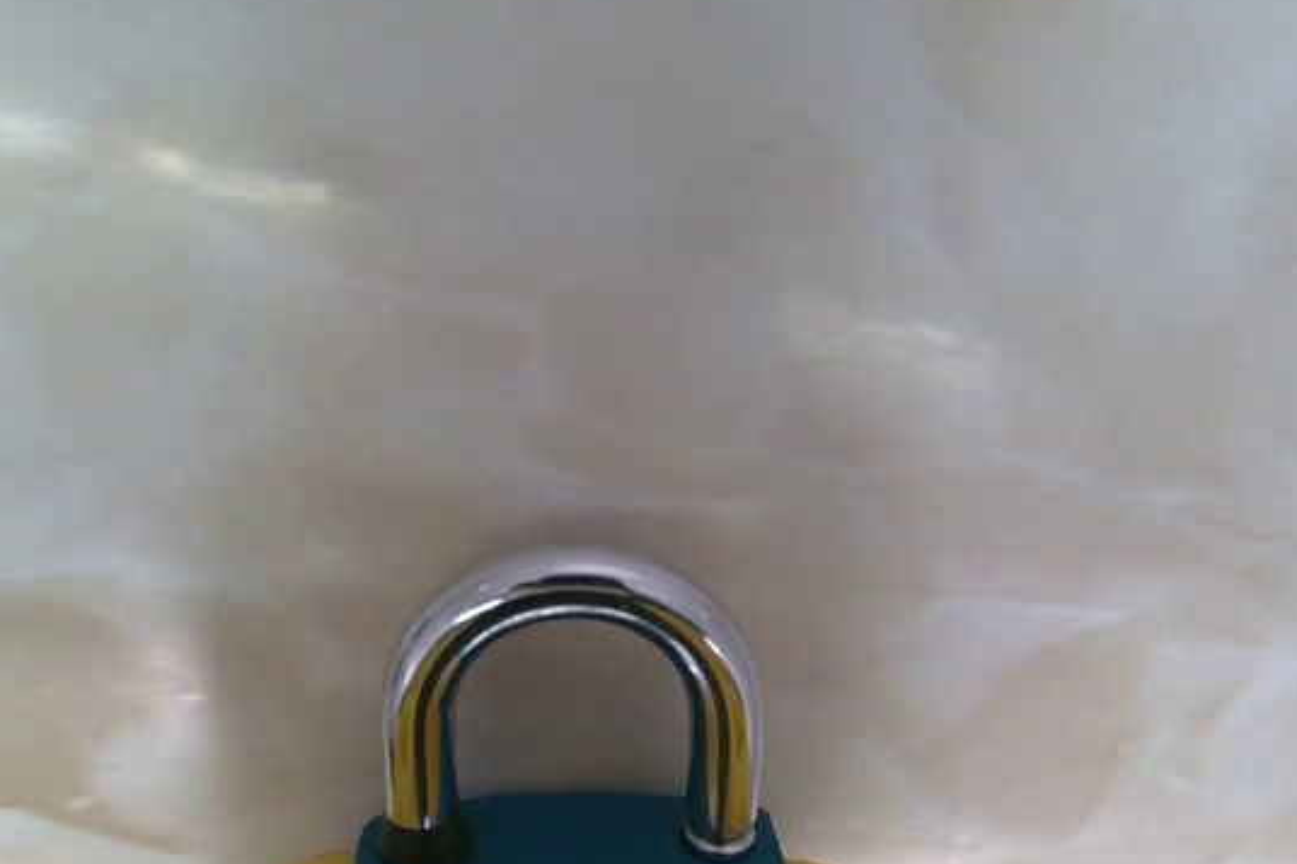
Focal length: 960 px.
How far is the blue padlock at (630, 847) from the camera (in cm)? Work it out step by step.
Real size ≈ 3.8 cm
Endpoints: (361, 847), (777, 847)
Size in the image = 777 − 361 = 416 px
Distance from the camera = focal length × real size / size in the image = 960 × 3.8 / 416 = 8.8 cm
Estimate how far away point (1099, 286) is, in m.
0.079
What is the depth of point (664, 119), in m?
0.070
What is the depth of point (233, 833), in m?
0.093
